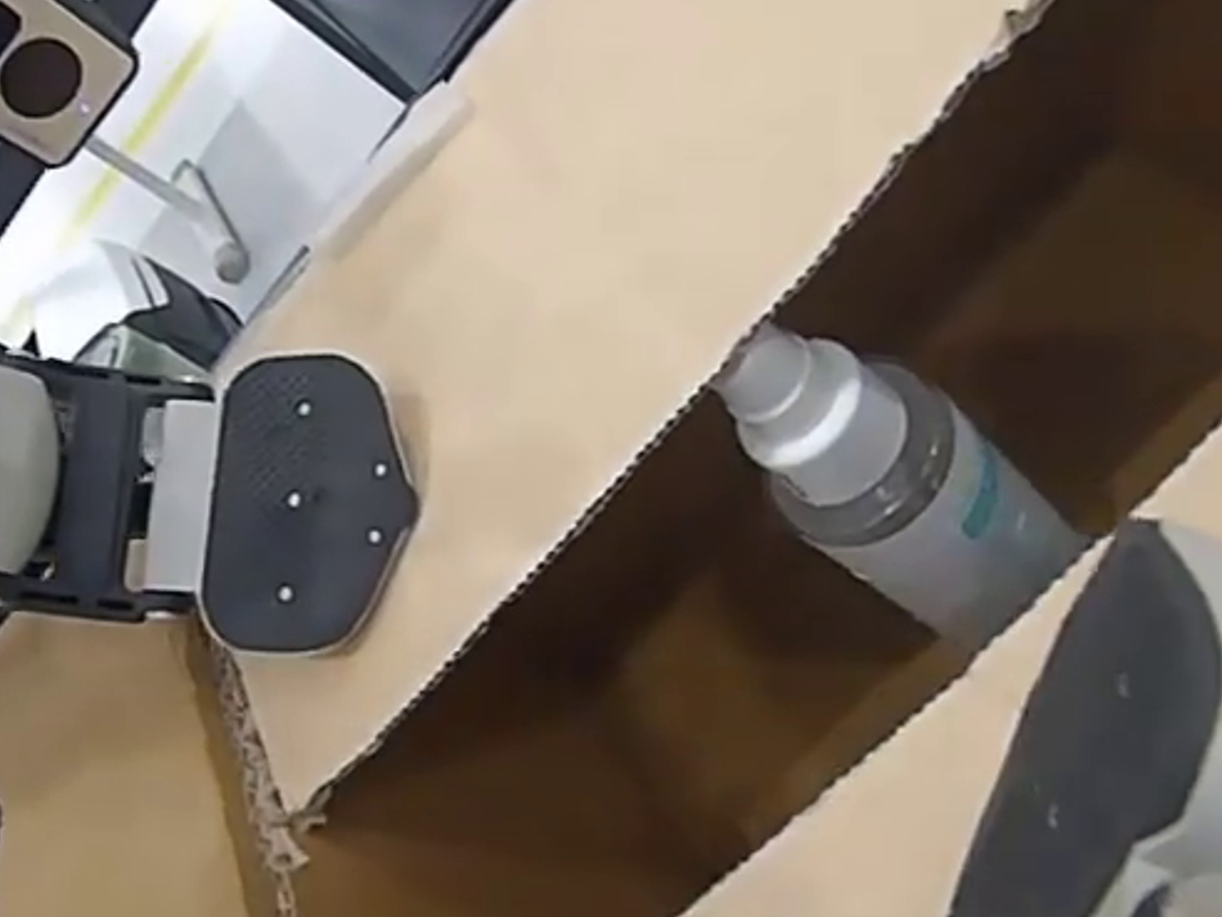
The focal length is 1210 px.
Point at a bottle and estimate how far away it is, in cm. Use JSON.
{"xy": [897, 478], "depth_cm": 21.7}
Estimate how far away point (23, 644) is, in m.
0.298
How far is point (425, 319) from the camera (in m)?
0.247
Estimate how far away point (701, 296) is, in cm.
19.5
